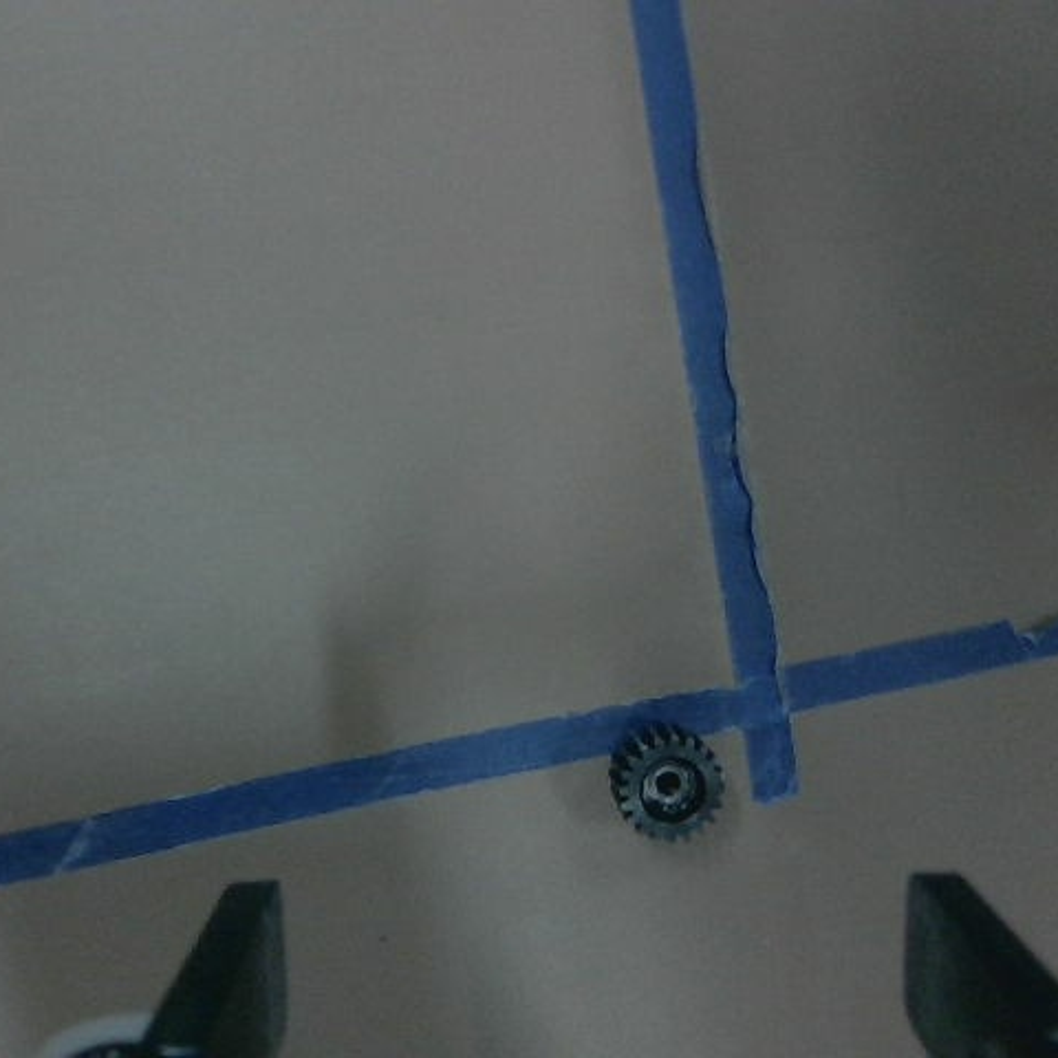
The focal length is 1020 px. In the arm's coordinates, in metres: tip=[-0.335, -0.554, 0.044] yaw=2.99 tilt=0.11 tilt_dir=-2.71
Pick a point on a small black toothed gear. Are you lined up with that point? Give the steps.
Small black toothed gear: pixel (666, 776)
Spot straight below the gripper: (550, 802)
Gap right in the image ≈ 0.023 m
Gap up in the image ≈ 0.006 m
Image right, in the arm's axes = (cos(yaw), sin(yaw)) = (cos(2.99), sin(2.99)) = (-0.989, 0.151)
Image up, in the arm's axes = (-sin(yaw), cos(yaw)) = (-0.151, -0.989)
Move = gap right · image right + gap up · image up = 0.023 · (-0.989, 0.151) + 0.006 · (-0.151, -0.989) = (-0.024, -0.002) m
Target = tip + move = (-0.335, -0.554) + (-0.024, -0.002) = (-0.359, -0.556) m
Distance to move = √((-0.024)² + (-0.002)²) = 0.024 m
Lined up (within 0.02 m)? 0.024 ≥ 0.02, so no
